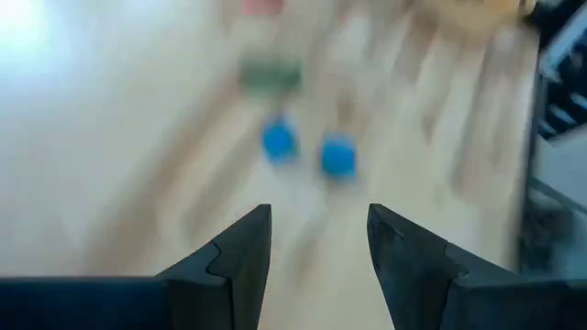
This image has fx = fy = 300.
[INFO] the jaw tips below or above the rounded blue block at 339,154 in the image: Below.
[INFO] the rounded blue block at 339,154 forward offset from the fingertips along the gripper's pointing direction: 214 millimetres.
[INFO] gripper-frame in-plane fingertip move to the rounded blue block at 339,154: Right by 37 millimetres, down by 42 millimetres.
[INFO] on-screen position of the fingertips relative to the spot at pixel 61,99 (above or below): Below.
